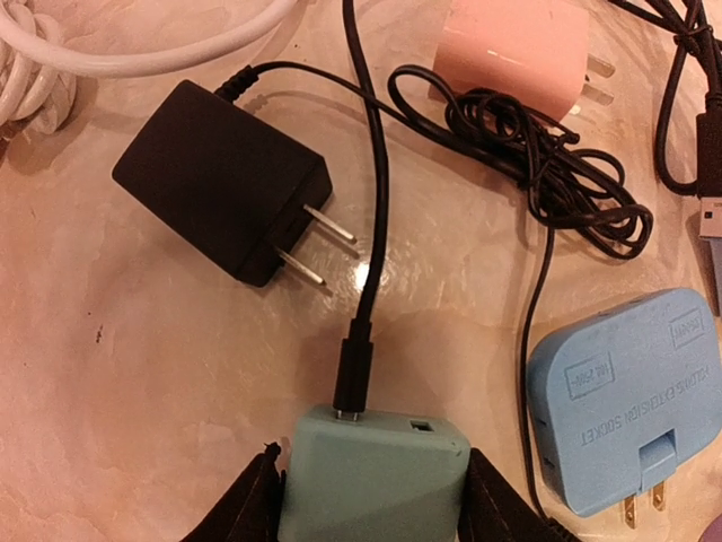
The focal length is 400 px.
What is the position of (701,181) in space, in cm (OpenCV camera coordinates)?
(10.1, -2.7, 8.6)

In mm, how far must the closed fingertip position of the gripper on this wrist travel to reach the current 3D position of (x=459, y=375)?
36

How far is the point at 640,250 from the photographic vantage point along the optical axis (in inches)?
4.01

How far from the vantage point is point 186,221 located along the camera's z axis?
0.286 ft

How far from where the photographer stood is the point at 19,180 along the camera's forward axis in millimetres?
119

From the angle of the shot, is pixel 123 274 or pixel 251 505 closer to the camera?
pixel 251 505

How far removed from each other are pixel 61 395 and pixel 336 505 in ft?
0.344

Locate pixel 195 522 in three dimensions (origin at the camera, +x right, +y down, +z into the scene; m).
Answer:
(-0.052, 0.078, 0.100)

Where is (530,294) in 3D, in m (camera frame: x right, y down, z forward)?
(0.048, 0.006, 0.108)

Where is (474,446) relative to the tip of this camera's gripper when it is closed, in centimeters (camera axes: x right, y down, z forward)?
(3.0, -0.2, 0.8)

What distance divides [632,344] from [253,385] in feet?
0.345

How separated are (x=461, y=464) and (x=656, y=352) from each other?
6.4 centimetres

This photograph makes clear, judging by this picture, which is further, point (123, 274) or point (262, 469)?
point (123, 274)

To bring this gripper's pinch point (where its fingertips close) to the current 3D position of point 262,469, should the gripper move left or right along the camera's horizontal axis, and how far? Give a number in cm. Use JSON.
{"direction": "left", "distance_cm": 2.4}

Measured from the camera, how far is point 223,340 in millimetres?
108

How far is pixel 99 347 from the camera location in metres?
0.109

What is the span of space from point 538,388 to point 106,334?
0.425 feet

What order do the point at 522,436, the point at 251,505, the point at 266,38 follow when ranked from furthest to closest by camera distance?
the point at 266,38
the point at 522,436
the point at 251,505

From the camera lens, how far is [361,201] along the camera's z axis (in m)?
0.113

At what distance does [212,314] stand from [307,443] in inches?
2.00

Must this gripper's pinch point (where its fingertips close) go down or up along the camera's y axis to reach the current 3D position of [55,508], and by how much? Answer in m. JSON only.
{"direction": "down", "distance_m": 0.039}

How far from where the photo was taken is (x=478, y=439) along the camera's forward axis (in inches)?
4.03

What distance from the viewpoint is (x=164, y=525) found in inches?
3.94

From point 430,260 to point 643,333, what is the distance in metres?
0.065

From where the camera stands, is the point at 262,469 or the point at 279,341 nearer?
the point at 262,469

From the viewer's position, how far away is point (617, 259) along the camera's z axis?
0.108m

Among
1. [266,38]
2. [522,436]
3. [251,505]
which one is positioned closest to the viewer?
[251,505]
